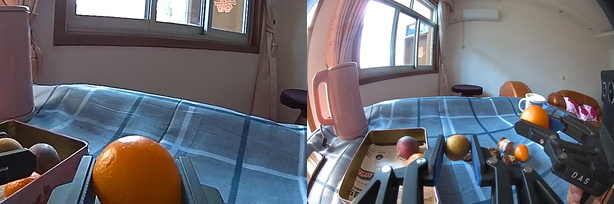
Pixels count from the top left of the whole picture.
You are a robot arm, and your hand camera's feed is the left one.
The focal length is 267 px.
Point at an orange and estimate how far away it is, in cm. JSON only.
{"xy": [137, 183], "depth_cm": 9.2}
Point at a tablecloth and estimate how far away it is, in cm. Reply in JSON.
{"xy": [282, 178], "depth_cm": 33.8}
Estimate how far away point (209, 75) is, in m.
1.937
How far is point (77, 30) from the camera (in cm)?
132.3
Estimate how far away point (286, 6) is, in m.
2.202
